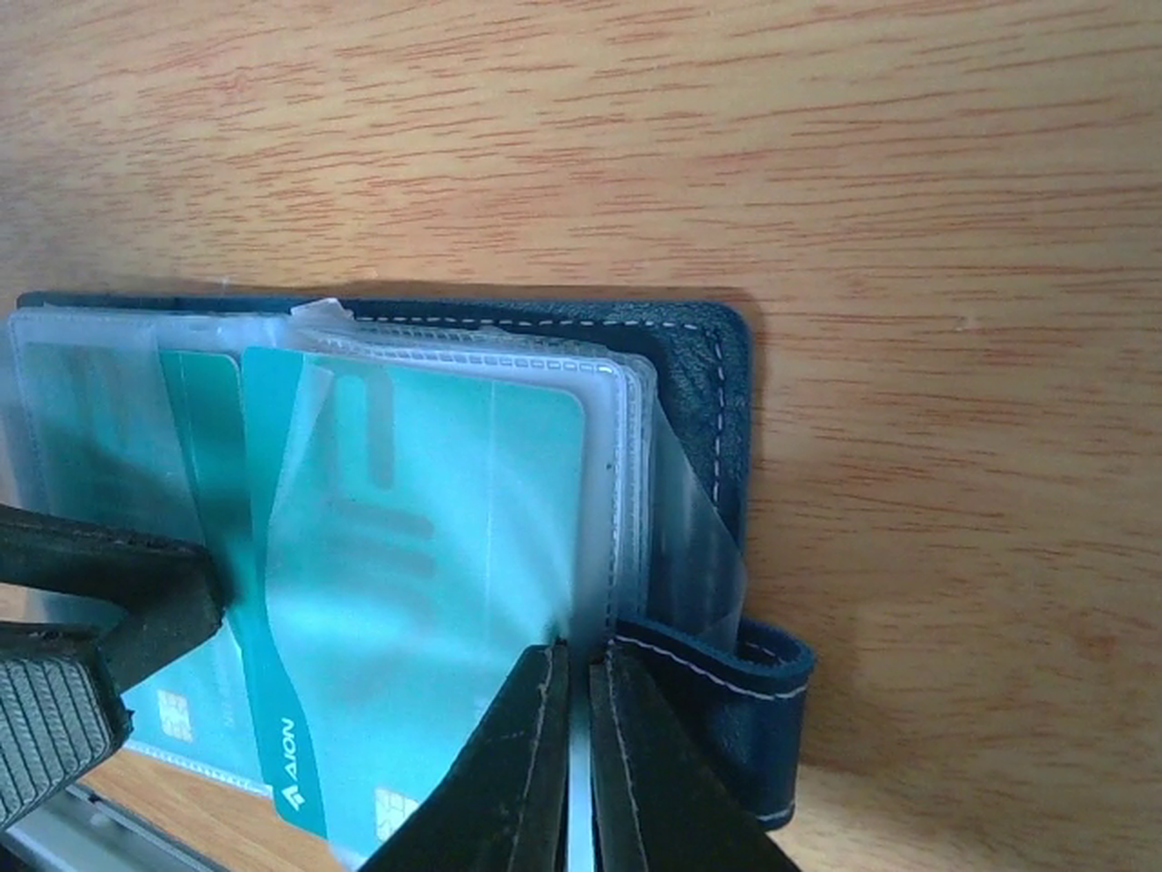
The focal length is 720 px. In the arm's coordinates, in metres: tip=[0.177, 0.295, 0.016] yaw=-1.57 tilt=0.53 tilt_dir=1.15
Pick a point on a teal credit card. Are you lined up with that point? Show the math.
Teal credit card: at (418, 495)
Going straight down, the gripper lands at: (580, 683)
Offset right in the image ≈ -0.024 m
Offset up in the image ≈ 0.023 m
Image right, in the arm's axes = (cos(yaw), sin(yaw)) = (cos(-1.57), sin(-1.57)) = (0.001, -1.000)
Image up, in the arm's axes = (-sin(yaw), cos(yaw)) = (1.000, 0.001)
Move = offset right * image right + offset up * image up = -0.024 * (0.001, -1.000) + 0.023 * (1.000, 0.001) = (0.023, 0.024) m
Goal = tip + move = (0.177, 0.295) + (0.023, 0.024) = (0.200, 0.319) m
Distance to move = sqrt(0.023^2 + 0.024^2) = 0.033 m
Lined up (within 0.02 m)? 0.033 >= 0.02, so no
